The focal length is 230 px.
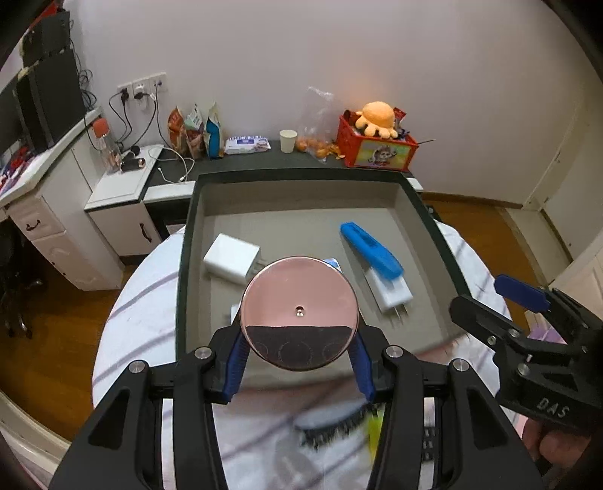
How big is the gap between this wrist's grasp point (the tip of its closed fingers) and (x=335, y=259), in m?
0.147

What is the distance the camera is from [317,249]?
274 mm

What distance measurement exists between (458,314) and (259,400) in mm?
174

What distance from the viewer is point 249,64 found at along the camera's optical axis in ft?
2.289

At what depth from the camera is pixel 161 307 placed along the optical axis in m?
0.212

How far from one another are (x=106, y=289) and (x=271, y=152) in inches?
42.81

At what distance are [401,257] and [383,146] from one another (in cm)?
76.7

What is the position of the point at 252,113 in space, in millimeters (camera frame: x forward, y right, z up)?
(887, -192, 592)

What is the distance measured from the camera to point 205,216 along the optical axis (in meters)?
0.285

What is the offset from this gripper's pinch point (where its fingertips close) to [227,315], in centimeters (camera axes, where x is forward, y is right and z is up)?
(8.6, -6.8, -3.2)

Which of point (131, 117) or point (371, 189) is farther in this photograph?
point (131, 117)

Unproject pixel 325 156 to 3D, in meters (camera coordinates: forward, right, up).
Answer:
(0.939, 0.124, 0.392)

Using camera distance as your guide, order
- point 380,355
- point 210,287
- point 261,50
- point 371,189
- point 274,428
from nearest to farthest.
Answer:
point 380,355 → point 274,428 → point 210,287 → point 371,189 → point 261,50

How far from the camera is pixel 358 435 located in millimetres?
158

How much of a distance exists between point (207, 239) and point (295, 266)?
0.673 ft

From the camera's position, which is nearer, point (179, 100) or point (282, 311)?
point (282, 311)

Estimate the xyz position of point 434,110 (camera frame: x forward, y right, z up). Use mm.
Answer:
(925, 750, 746)

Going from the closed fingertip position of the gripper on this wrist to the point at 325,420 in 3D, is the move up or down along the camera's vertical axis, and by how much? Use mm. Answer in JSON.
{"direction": "down", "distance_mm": 121}

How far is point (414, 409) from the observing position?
1.82 inches

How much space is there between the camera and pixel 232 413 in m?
0.163

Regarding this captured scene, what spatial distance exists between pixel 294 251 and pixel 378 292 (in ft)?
0.345

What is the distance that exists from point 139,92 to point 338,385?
3.765 ft

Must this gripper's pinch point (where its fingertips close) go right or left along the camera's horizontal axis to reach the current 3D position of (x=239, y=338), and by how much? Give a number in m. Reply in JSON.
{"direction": "left", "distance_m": 0.022}

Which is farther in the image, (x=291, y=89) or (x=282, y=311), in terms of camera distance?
(x=291, y=89)

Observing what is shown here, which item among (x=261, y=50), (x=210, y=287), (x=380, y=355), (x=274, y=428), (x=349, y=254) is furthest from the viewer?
(x=261, y=50)

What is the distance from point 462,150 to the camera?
1159 mm

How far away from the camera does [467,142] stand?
1.107 meters
